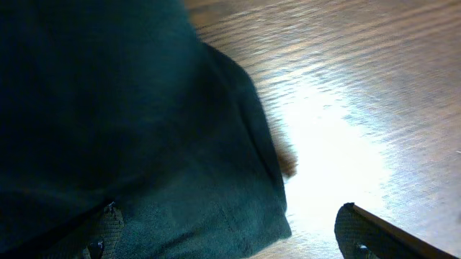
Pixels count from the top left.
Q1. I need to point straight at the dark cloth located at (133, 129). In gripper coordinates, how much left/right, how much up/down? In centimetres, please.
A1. left 3.6 centimetres and up 3.4 centimetres

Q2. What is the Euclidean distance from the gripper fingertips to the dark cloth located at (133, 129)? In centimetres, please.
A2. 5.0 centimetres

